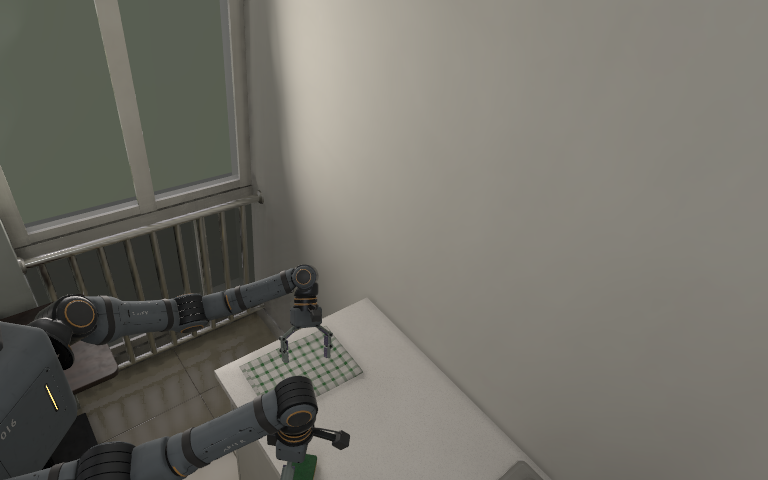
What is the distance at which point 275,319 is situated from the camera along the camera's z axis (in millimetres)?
2807

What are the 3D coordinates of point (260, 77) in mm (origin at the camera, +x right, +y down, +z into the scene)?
(-510, -671, 2032)

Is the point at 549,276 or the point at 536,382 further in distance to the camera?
the point at 536,382

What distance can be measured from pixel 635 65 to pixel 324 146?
114.1 cm

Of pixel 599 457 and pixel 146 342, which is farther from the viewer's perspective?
pixel 146 342

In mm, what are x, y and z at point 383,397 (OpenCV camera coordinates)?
(-2, 503, 1571)

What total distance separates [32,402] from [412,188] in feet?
3.442

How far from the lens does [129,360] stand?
2447 mm

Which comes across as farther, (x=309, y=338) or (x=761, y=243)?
(x=309, y=338)

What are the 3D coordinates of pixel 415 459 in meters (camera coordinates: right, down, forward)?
(0.091, 0.634, 1.421)

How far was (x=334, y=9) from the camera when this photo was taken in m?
1.520

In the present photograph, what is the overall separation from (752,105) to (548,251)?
50.3cm

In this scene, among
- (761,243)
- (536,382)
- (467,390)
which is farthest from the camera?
(467,390)

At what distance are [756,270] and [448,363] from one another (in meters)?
0.968

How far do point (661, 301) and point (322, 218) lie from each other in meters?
1.306

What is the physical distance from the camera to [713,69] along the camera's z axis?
808 millimetres

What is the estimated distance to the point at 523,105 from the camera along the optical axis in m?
1.107

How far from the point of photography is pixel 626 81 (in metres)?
0.920

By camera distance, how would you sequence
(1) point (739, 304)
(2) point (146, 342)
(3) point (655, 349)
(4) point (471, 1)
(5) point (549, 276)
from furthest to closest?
(2) point (146, 342)
(5) point (549, 276)
(4) point (471, 1)
(3) point (655, 349)
(1) point (739, 304)

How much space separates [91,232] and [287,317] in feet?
3.363

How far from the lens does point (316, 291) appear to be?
1334 millimetres

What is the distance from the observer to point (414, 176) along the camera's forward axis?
1.475 m

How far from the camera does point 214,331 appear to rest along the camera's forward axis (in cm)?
283.8
